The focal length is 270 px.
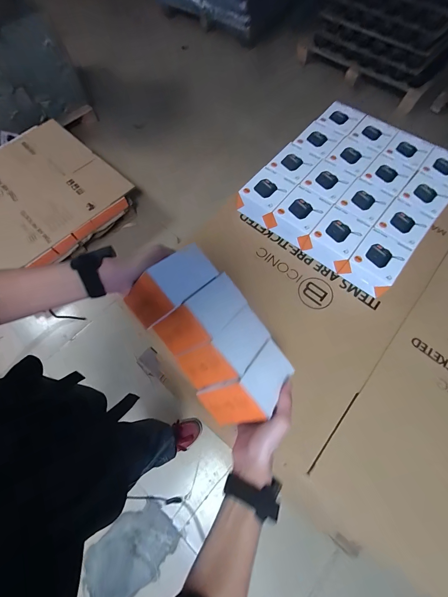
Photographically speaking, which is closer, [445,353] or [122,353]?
[445,353]

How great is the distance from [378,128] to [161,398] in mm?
1264

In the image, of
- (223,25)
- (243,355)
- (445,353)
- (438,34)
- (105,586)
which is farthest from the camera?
(223,25)

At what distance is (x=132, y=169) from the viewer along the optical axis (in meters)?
1.91

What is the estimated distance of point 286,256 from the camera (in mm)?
633

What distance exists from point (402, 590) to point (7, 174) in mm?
2919

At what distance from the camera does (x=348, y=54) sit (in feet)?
6.03

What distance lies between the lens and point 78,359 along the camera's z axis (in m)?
1.29

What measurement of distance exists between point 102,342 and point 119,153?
1364 mm

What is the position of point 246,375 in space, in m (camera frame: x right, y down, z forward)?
(0.029, 0.102, 0.353)

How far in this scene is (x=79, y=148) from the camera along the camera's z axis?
146.4 centimetres

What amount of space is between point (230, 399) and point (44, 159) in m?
1.73

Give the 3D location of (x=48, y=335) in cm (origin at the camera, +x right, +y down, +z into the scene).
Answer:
(-87.2, 18.1, 132.1)

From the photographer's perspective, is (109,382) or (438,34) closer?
(109,382)

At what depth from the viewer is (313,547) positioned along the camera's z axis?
1029 millimetres

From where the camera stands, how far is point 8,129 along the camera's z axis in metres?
1.54

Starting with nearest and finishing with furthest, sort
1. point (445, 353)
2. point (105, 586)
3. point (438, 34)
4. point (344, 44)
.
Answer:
point (445, 353) < point (105, 586) < point (438, 34) < point (344, 44)

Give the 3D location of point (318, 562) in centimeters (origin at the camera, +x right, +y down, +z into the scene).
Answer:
(35.4, 99.0, 99.9)

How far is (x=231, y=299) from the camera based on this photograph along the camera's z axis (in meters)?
0.40

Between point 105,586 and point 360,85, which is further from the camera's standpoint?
point 360,85

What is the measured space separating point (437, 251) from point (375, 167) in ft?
0.82

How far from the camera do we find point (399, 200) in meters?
0.61

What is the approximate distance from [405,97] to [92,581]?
10.113 feet
